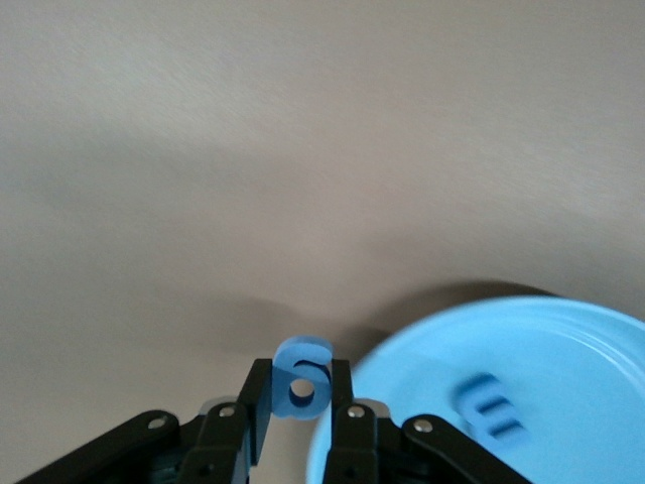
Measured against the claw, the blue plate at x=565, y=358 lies right.
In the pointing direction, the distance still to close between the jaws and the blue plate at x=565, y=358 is 0.024 meters.
